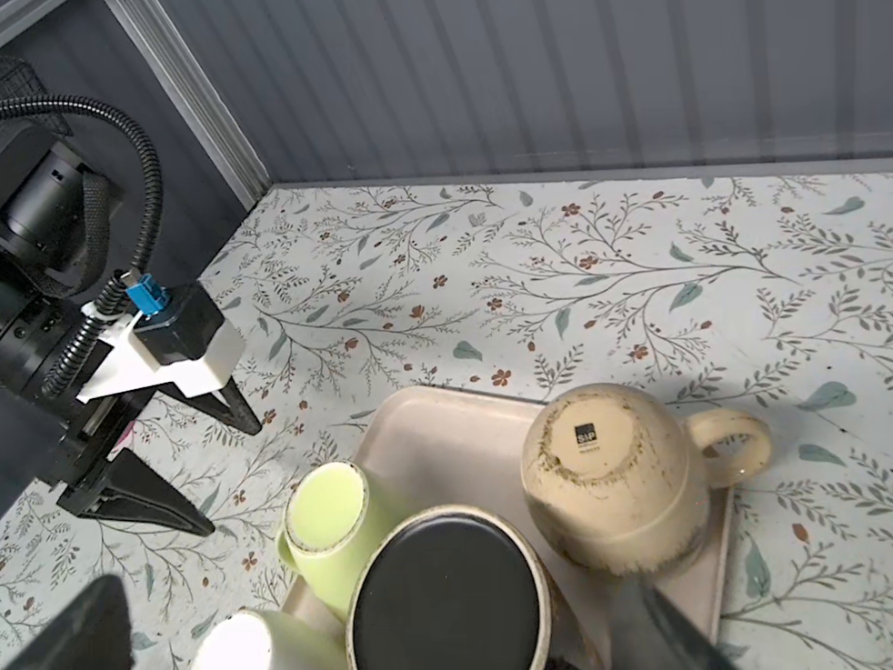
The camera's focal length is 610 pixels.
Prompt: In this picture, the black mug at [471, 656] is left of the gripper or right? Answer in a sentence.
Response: To bring the tool in line with the black mug at [471, 656], nudge it right.

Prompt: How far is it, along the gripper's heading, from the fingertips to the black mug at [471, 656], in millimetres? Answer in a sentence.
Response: For the fingertips to be even with the black mug at [471, 656], the arm must advance 102 millimetres.

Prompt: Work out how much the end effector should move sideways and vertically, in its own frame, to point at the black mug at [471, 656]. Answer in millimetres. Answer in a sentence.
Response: The sideways and vertical offset from the gripper's axis to the black mug at [471, 656] is 40 millimetres right and 170 millimetres down.

